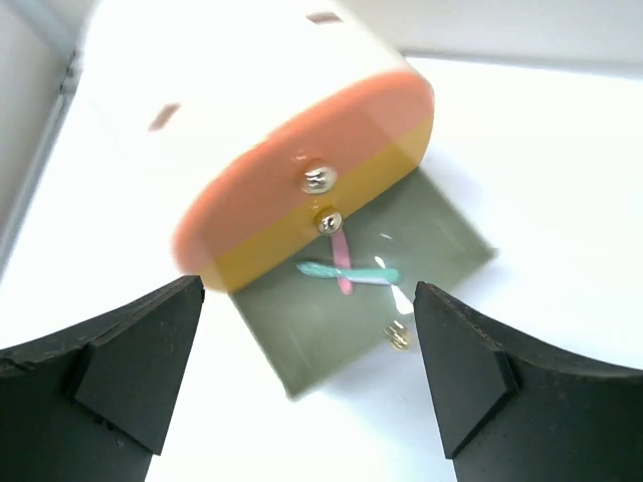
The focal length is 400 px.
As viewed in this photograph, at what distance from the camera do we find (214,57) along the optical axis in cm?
22.6

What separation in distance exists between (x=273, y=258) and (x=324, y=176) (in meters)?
0.112

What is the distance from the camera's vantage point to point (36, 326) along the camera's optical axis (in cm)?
45.9

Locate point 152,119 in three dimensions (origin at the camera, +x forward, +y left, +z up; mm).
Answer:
(237, 102, 75)

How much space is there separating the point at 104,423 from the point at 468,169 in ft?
1.469

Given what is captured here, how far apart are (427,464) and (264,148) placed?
33.9 cm

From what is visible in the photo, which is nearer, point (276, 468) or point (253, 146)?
point (253, 146)

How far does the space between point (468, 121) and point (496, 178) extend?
0.262 feet

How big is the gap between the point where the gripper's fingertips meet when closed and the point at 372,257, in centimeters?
26.8

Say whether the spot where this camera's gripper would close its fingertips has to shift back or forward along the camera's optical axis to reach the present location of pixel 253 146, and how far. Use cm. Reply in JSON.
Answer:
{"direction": "forward", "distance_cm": 6.1}

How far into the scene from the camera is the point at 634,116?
45.2cm

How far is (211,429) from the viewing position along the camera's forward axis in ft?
1.338

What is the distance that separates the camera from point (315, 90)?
21.1 cm

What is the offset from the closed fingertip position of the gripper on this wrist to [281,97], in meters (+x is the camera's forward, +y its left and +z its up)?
(0.062, 0.015, 0.096)

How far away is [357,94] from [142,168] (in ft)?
0.465

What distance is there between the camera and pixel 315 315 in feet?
1.367

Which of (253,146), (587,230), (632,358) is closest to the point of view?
(253,146)

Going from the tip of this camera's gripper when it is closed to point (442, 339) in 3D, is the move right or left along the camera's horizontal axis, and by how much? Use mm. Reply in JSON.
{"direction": "right", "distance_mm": 41}

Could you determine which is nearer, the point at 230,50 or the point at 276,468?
the point at 230,50

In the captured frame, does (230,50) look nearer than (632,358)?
Yes

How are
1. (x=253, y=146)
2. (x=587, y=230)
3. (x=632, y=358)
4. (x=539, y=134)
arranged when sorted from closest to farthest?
(x=253, y=146) → (x=632, y=358) → (x=587, y=230) → (x=539, y=134)

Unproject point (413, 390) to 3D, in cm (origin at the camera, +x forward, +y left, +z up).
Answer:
(39.8, -9.3, -14.7)

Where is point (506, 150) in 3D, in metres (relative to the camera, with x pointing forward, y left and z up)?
(0.457, -0.216, 0.110)

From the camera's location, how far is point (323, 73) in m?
0.215

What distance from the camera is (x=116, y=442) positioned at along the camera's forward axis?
9.1 cm

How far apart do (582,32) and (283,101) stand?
0.429 metres

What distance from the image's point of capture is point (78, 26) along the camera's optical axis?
0.585m
